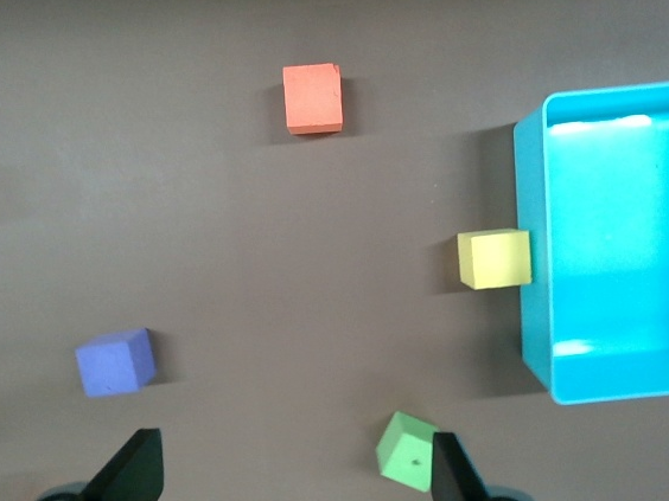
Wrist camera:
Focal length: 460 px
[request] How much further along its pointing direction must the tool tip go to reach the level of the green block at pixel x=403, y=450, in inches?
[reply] 14.1 in
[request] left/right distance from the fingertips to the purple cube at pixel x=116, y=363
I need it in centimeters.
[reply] left 23.4 cm
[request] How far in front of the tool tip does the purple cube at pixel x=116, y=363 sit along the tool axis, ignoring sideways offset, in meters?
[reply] 0.359 m
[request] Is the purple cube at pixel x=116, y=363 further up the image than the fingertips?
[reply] yes
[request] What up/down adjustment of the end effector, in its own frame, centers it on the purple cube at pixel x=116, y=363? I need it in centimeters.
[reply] down 8.3 cm
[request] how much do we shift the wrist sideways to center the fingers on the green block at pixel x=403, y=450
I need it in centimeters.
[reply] right 10.0 cm
